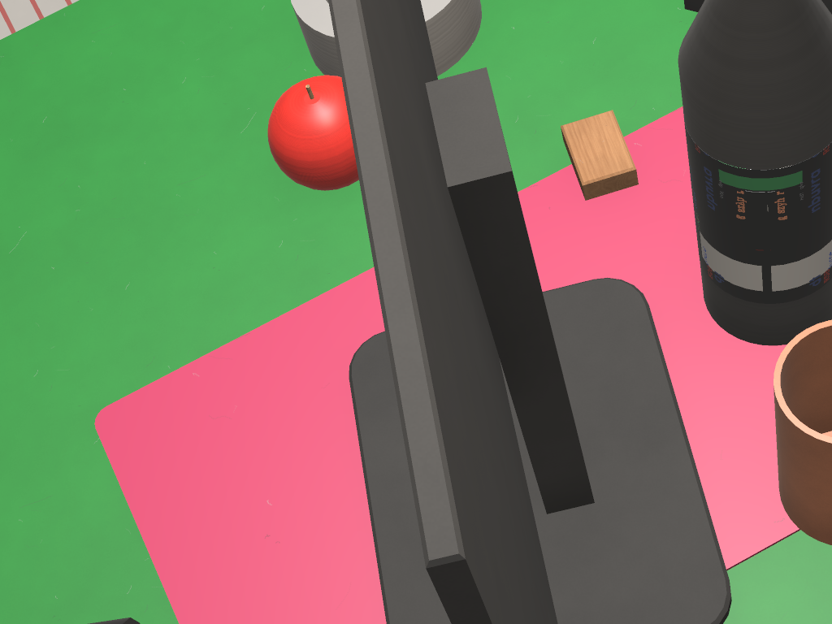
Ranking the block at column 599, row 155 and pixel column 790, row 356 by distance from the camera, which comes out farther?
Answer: Looking at the block at column 599, row 155 and pixel column 790, row 356, the one further back is the block at column 599, row 155.
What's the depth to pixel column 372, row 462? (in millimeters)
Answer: The distance from the camera to pixel column 372, row 462 is 875 mm.
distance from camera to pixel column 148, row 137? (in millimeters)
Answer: The distance from the camera to pixel column 148, row 137 is 1060 mm.
